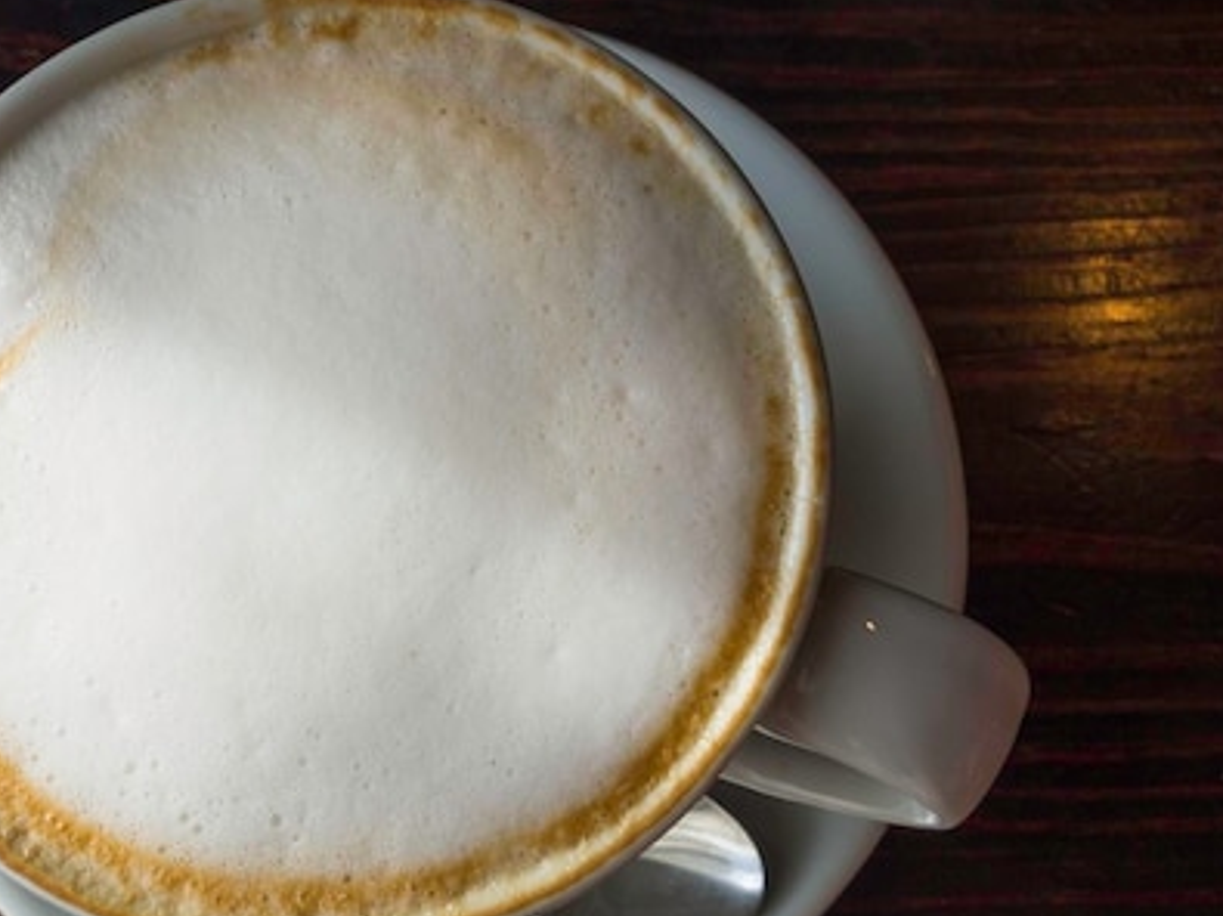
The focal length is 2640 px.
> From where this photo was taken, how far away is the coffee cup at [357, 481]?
about 293 millimeters
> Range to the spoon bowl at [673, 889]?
about 338 millimeters
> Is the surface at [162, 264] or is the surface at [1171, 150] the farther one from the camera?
the surface at [1171, 150]
